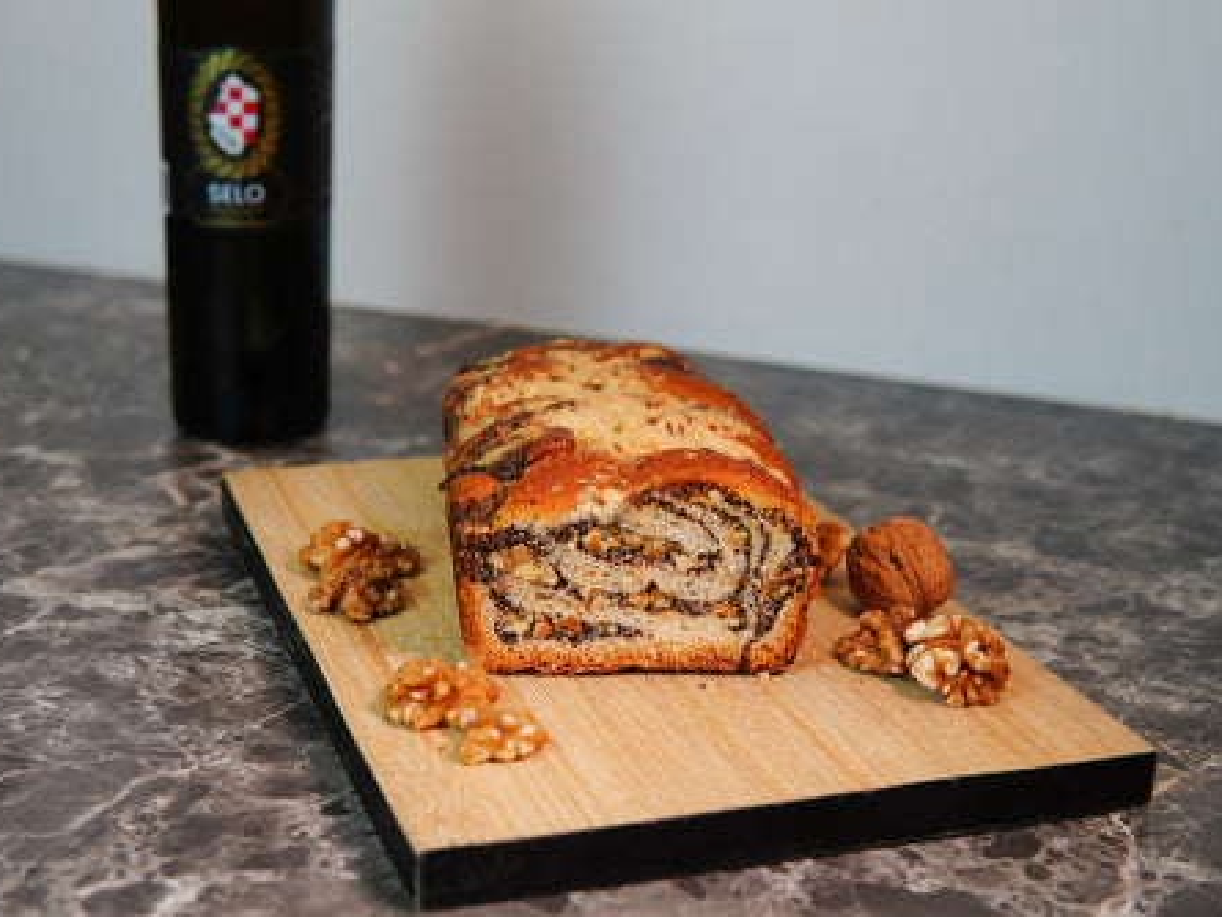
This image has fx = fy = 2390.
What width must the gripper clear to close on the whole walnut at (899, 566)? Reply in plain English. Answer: roughly 1.4 inches
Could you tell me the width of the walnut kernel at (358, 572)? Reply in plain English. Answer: I'd put it at 1.1 inches.
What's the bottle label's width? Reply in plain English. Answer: About 2.7 inches, judging by the image.
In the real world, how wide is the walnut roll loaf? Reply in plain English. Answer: Roughly 4.1 inches.
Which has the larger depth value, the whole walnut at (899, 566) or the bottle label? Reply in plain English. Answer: The more distant is the bottle label.
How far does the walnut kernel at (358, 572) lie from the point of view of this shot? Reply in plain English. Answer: 30.6 inches, roughly.
